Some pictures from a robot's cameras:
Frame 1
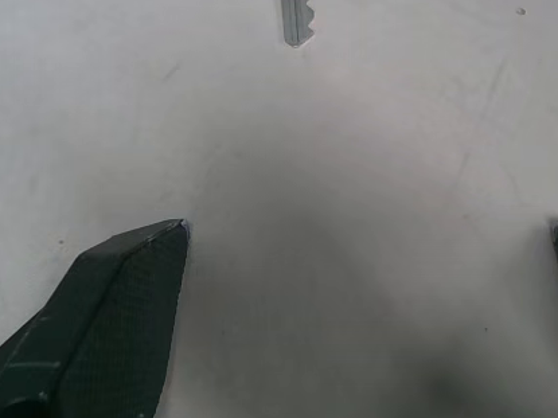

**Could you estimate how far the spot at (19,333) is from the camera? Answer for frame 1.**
6.9 cm.

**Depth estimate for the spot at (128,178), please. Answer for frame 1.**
11.0 cm.

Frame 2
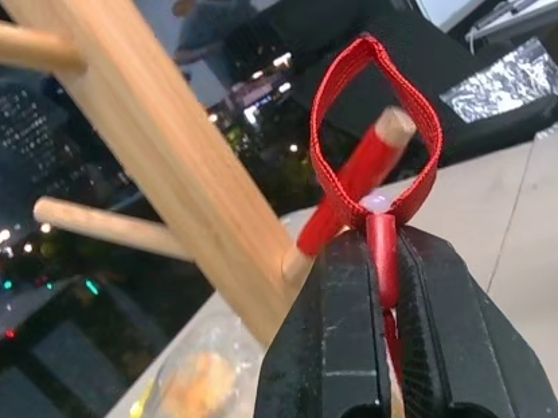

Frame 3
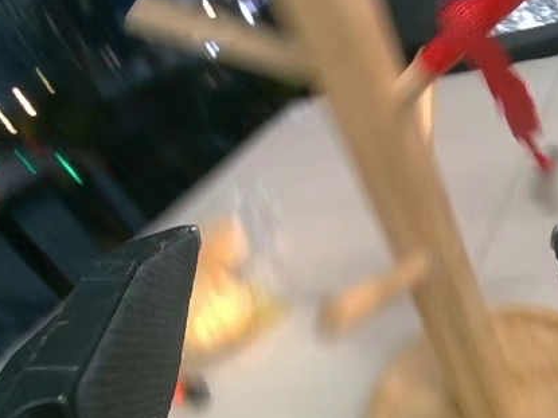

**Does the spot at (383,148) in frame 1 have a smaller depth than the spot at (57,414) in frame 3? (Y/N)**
N.

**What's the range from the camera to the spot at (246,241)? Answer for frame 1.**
10.2 cm.

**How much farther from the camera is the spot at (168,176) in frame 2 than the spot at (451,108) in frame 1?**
3.4 cm.

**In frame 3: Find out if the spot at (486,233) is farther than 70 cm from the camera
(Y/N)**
N.

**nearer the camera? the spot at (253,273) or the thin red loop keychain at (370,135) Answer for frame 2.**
The thin red loop keychain at (370,135).

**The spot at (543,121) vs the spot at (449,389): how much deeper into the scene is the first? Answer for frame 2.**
71.1 cm.

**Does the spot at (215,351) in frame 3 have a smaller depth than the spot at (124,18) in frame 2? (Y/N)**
N.

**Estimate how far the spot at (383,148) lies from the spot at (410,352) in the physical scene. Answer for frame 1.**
4.3 cm.

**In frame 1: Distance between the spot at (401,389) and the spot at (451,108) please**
6.2 cm.

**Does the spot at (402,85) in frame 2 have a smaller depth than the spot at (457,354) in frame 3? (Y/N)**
Y.

